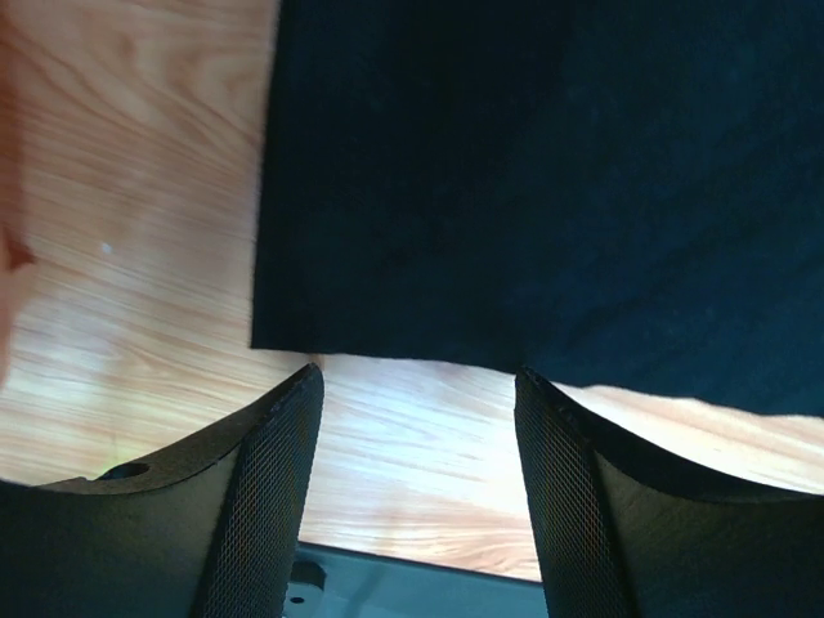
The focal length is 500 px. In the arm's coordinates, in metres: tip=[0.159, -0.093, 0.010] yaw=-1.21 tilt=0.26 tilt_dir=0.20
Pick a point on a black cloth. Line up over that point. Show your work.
Black cloth: at (571, 189)
Where the gripper would land: (416, 369)
Gap right in the image ≈ 0.037 m
Gap up in the image ≈ 0.058 m
Image right, in the arm's axes = (cos(yaw), sin(yaw)) = (cos(-1.21), sin(-1.21)) = (0.353, -0.936)
Image up, in the arm's axes = (-sin(yaw), cos(yaw)) = (0.936, 0.353)
Move = gap right * image right + gap up * image up = 0.037 * (0.353, -0.936) + 0.058 * (0.936, 0.353) = (0.067, -0.014) m
Goal = tip + move = (0.159, -0.093) + (0.067, -0.014) = (0.226, -0.107) m
Length of the move = sqrt(0.067^2 + (-0.014)^2) = 0.068 m
Lined up to begin with (within 0.02 m)? 0.068 >= 0.02, so no
